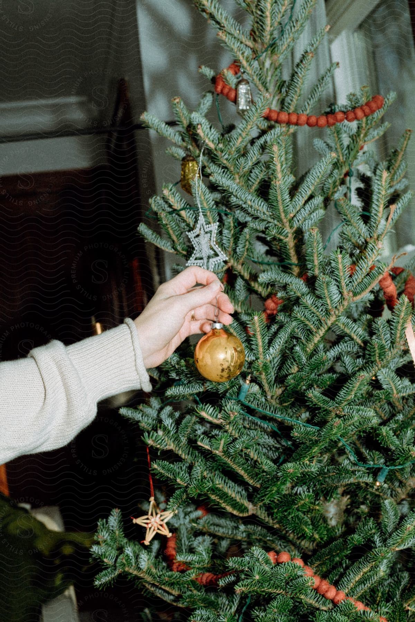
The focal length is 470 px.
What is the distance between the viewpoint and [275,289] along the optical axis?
773 millimetres

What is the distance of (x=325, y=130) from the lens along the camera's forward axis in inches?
42.3

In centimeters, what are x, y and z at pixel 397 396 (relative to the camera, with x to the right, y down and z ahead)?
(27, 12, 66)

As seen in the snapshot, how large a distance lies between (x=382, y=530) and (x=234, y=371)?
276 millimetres

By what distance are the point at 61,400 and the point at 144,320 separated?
151 millimetres

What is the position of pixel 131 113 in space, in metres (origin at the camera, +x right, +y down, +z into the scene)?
(-0.25, -0.65, 1.54)

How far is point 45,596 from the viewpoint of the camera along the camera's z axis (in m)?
1.37

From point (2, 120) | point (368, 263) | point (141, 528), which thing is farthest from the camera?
point (2, 120)

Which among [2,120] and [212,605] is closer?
[212,605]

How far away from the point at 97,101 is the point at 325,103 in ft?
2.91

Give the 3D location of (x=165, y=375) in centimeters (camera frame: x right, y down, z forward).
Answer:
(-8, 12, 86)

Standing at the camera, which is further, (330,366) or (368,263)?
(330,366)

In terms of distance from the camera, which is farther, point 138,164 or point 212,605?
point 138,164

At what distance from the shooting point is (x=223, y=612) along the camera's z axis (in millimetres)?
646

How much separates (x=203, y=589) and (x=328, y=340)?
43 centimetres

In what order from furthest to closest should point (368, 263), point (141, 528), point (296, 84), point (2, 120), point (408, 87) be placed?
point (2, 120)
point (141, 528)
point (408, 87)
point (296, 84)
point (368, 263)

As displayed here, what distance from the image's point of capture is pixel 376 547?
587 millimetres

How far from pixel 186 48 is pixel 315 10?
1.48 feet

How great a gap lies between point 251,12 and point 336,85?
466mm

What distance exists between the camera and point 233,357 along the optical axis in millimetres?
592

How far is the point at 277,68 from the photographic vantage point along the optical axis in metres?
0.77

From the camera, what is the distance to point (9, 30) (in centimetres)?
141

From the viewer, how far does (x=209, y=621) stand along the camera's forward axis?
2.06ft
